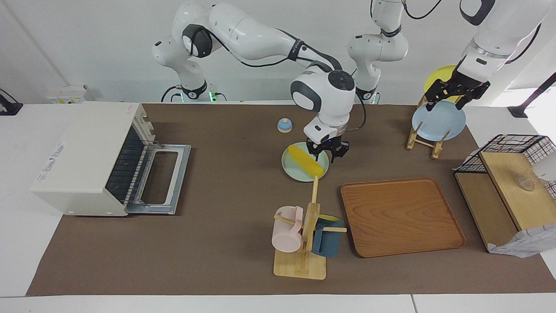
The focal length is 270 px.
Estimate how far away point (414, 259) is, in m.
0.846
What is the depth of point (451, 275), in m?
0.825
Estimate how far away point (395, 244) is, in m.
0.871
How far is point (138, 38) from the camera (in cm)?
160.4
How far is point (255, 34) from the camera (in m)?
0.739
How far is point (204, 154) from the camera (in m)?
1.075
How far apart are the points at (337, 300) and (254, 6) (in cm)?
146.4
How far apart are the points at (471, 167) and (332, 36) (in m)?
1.082
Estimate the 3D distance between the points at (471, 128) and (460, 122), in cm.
22.5
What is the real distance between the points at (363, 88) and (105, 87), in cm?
174.1
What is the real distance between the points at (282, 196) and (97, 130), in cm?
65.2
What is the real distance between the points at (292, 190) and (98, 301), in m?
0.676
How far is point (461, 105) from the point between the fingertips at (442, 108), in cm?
4.7
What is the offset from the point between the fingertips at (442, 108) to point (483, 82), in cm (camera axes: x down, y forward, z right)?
-2.2, -19.5, -3.1
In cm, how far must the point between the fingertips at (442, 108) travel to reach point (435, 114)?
30.4
